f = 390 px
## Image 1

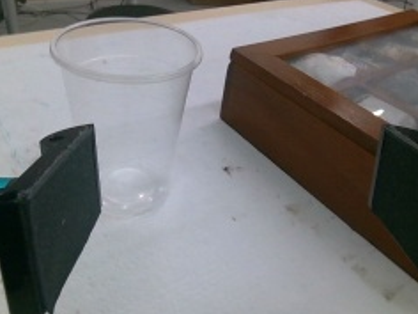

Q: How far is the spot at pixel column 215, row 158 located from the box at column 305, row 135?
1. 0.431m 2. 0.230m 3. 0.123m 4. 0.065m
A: 4
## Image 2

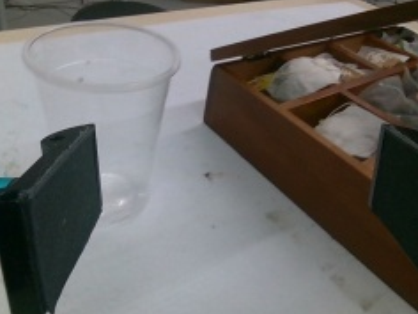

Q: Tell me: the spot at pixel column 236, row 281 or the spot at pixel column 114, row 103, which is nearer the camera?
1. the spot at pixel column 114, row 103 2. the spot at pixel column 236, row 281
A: 1
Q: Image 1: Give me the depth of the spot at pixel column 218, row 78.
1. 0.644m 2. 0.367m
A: 2
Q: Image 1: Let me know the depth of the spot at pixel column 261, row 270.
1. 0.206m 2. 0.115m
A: 1
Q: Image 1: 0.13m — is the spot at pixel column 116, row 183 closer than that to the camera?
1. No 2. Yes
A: 1
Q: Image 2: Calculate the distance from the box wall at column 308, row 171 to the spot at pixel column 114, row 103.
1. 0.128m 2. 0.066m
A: 1
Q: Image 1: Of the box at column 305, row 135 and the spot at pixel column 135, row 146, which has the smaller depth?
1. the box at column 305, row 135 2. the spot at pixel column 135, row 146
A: 2
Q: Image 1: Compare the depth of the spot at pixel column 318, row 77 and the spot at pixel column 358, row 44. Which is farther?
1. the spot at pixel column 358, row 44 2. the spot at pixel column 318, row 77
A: 1
